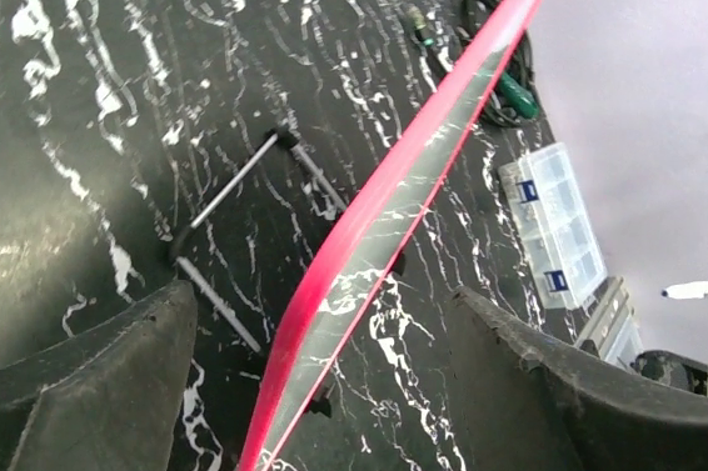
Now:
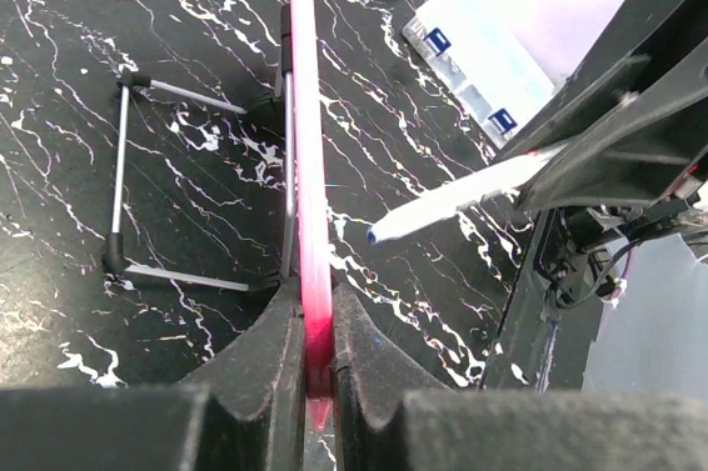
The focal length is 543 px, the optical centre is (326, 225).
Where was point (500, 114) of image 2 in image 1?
[557, 274]
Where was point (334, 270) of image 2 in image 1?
[386, 363]
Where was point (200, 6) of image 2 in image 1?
[357, 91]
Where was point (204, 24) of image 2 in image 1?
[355, 107]
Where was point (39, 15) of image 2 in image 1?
[240, 54]
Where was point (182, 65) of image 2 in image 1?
[328, 136]
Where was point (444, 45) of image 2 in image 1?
[532, 197]
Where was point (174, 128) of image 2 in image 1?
[307, 189]
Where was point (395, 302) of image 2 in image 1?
[424, 411]
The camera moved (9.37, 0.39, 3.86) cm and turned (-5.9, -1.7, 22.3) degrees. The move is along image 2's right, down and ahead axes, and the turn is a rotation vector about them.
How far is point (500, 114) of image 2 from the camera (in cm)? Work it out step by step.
In image 1: (557, 274)
Lens distortion: small
With the camera's turn undone = (557, 274) rotated by (5.9, 1.7, -22.3) degrees = (568, 124)
Shift in x = 568 - 500 = 68 px
Pixels from centre = 568 - 326 = 242 px
Depth = (focal length * move right - pixels from centre * move ahead) / shift = (543 * 9.37 - 242 * 3.86) / 68 = (5087.91 - 934.12) / 68 = 4153.79 / 68 = 61.1 cm
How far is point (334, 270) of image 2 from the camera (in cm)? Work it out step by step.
In image 1: (386, 363)
Lens distortion: small
With the camera's turn undone = (386, 363) rotated by (5.9, 1.7, -22.3) degrees = (437, 271)
Shift in x = 437 - 334 = 103 px
Pixels from centre = 437 - 326 = 111 px
Depth = (focal length * move right - pixels from centre * move ahead) / shift = (543 * 9.37 - 111 * 3.86) / 103 = (5087.91 - 428.46) / 103 = 4659.45 / 103 = 45.2 cm
